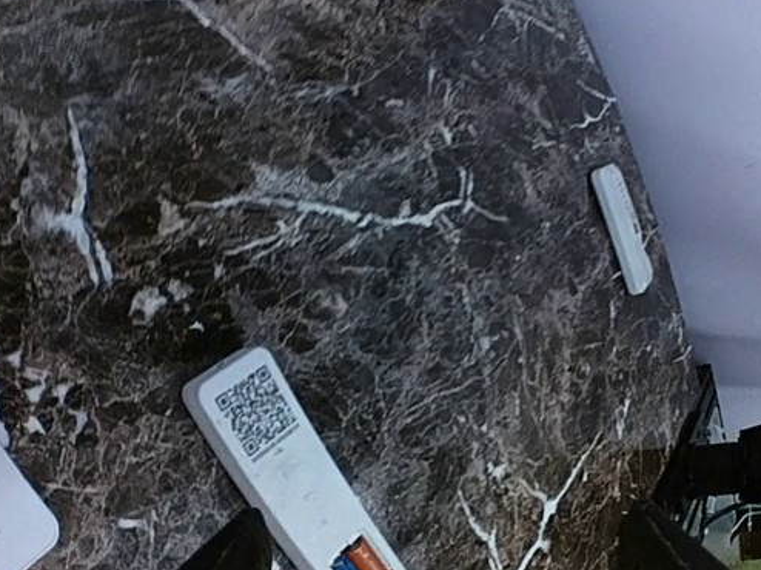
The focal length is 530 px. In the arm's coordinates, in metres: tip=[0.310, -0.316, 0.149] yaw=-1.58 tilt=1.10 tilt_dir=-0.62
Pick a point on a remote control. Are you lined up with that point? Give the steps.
Remote control: pixel (244, 407)
Going straight down, the gripper lands at: (192, 489)
Gap right in the picture ≈ 0.010 m
Gap up in the picture ≈ 0.032 m
Picture right, in the arm's axes = (cos(yaw), sin(yaw)) = (cos(-1.58), sin(-1.58)) = (-0.009, -1.000)
Picture up, in the arm's axes = (-sin(yaw), cos(yaw)) = (1.000, -0.009)
Move = gap right × picture right + gap up × picture up = 0.010 × (-0.009, -1.000) + 0.032 × (1.000, -0.009) = (0.032, -0.010) m
New position = tip + move = (0.310, -0.316) + (0.032, -0.010) = (0.342, -0.326) m
Length of the move = √(0.032² + (-0.010)²) = 0.034 m
Lined up (within 0.02 m)? 0.034 ≥ 0.02, so no
